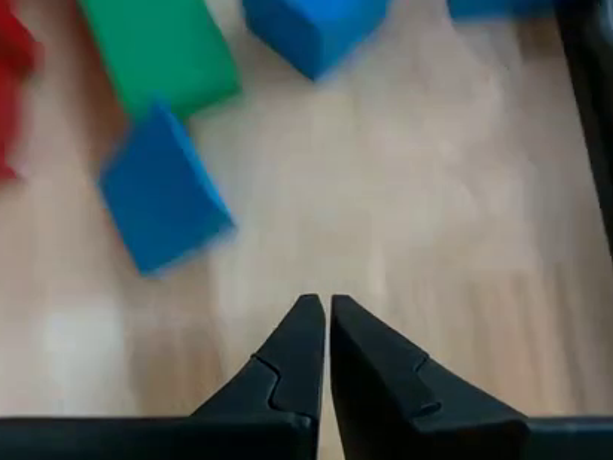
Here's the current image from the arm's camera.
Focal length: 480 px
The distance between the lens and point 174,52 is 12.4 cm.
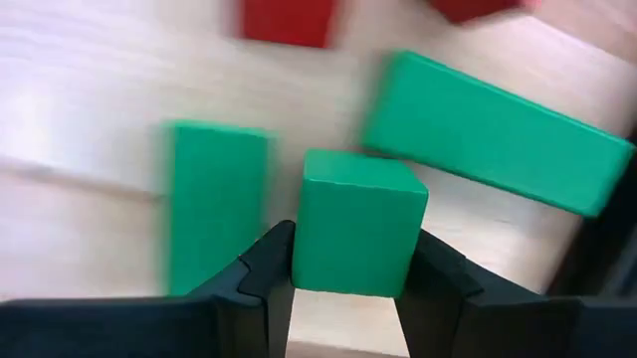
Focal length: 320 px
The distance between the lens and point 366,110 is 11.0 cm.
